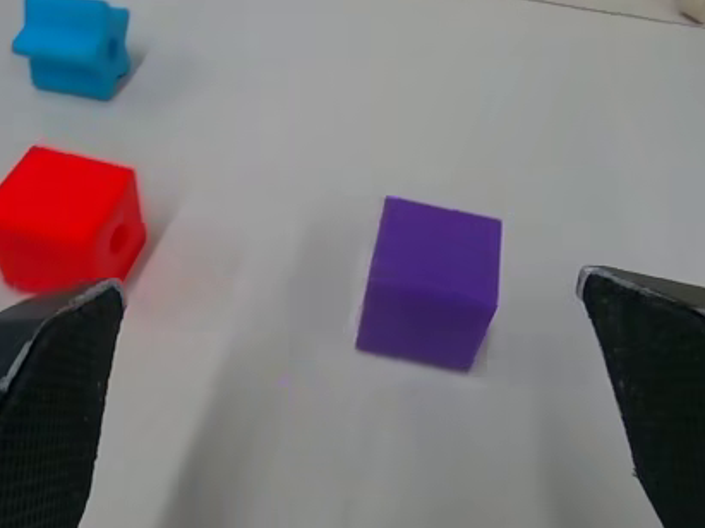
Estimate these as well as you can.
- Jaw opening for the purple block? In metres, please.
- 0.027 m.
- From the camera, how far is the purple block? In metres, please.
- 0.146 m.
